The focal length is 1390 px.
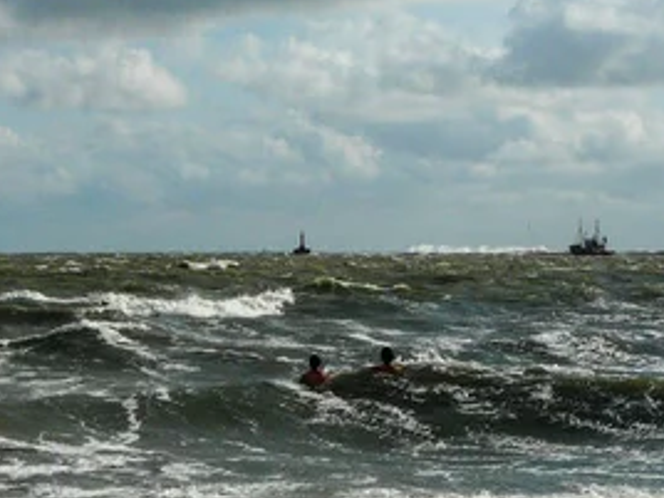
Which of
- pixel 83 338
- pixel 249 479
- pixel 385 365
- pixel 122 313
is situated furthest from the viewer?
pixel 122 313

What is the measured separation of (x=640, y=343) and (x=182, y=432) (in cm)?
1974

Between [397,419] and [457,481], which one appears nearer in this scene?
[457,481]

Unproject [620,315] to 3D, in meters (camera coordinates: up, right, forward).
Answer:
(-2.29, 9.69, 48.32)

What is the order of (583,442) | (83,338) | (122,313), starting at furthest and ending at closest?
(122,313) → (83,338) → (583,442)

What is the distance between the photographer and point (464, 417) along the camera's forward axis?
81.1ft

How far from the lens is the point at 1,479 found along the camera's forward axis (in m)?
17.8

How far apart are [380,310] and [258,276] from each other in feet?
94.7

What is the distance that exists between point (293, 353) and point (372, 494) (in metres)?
16.5

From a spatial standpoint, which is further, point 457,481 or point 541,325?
point 541,325

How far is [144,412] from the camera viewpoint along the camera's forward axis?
78.3 feet

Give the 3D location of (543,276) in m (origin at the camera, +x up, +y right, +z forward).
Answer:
(-1.55, 11.70, 79.11)

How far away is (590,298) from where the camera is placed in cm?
5608

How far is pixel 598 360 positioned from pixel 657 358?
2.27m

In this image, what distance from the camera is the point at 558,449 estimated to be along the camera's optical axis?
22382 mm

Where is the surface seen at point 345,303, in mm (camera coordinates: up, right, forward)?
(-1994, 475, 50870)

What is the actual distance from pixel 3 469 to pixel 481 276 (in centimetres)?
6154

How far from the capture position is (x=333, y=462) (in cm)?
2051

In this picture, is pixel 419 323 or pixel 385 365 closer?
pixel 385 365

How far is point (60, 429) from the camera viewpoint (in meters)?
22.0

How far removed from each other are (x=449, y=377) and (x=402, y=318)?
1770 cm

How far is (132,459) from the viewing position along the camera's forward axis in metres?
19.9

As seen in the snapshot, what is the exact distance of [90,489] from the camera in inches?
681
